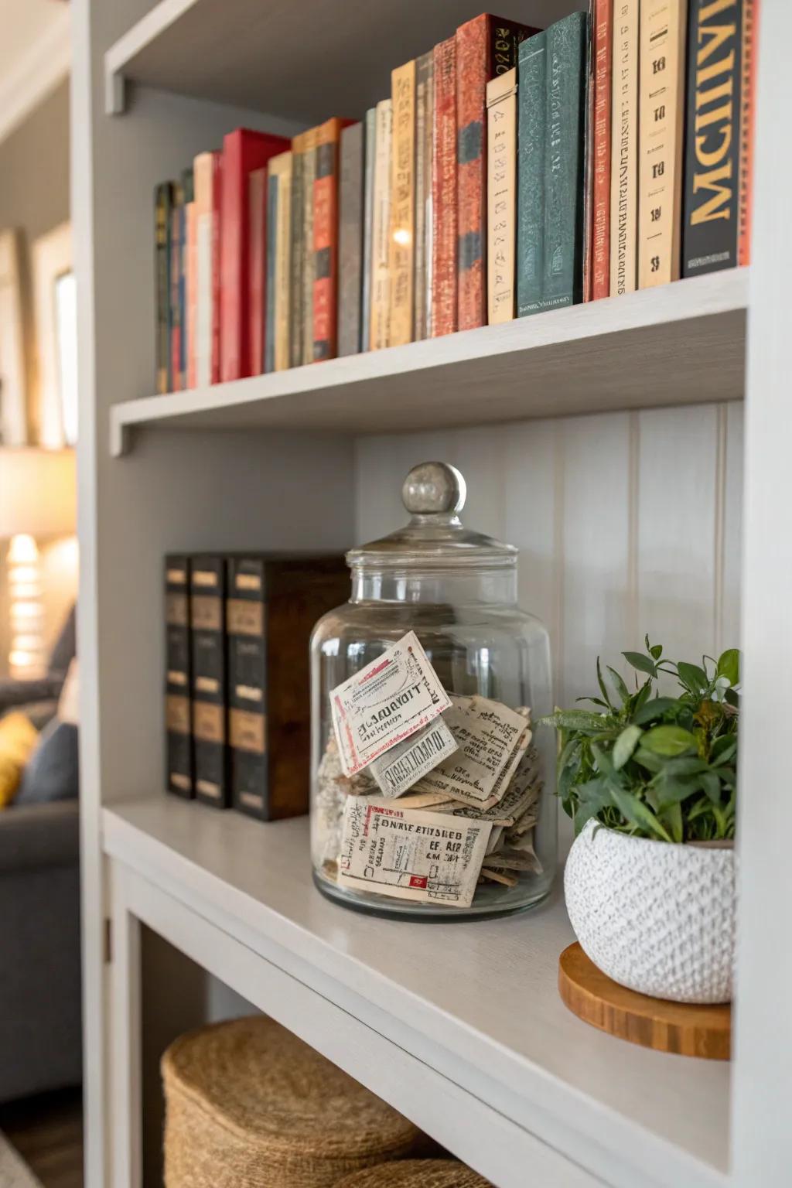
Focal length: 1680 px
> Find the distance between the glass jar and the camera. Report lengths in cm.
Close to 129.3 centimetres.
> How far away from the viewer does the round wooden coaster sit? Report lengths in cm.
It's about 101.8 centimetres away.
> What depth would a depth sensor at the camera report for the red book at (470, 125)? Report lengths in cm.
The red book at (470, 125) sits about 117.2 centimetres away.
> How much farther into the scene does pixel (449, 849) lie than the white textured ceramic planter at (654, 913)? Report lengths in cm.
Pixel (449, 849) sits 19.6 centimetres further back.
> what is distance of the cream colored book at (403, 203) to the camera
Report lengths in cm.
125.2 centimetres.
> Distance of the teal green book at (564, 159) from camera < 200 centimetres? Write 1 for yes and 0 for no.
1
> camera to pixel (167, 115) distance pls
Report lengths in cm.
Somewhere near 161.2 centimetres.
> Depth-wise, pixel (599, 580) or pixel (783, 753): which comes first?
Pixel (783, 753) is nearer.
